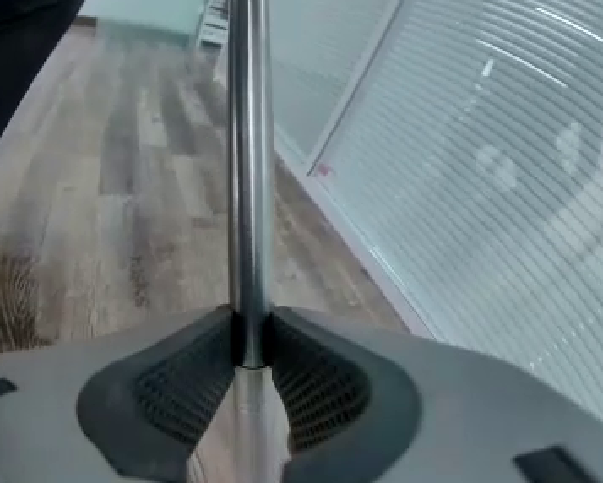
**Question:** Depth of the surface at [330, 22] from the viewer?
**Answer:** 64.0 centimeters

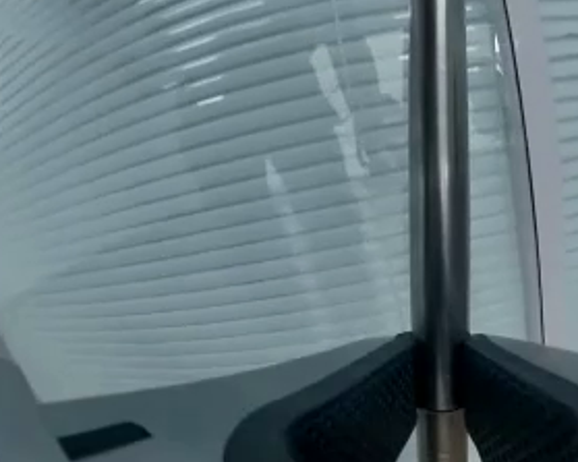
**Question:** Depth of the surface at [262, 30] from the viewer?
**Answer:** 27.9 centimeters

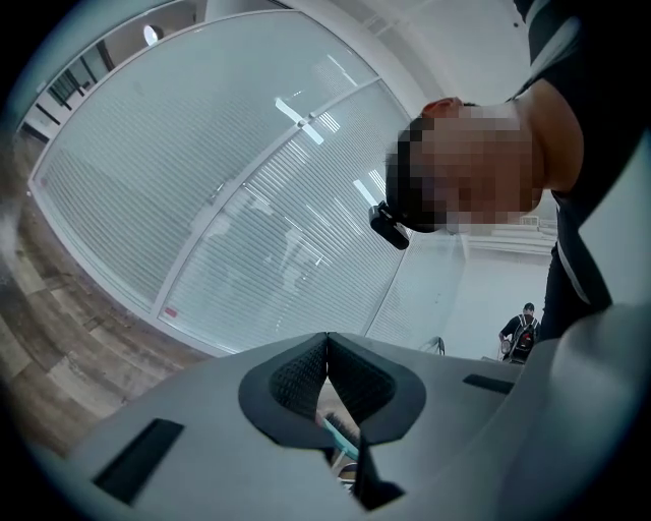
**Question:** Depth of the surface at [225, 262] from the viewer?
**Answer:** 52.6 centimeters

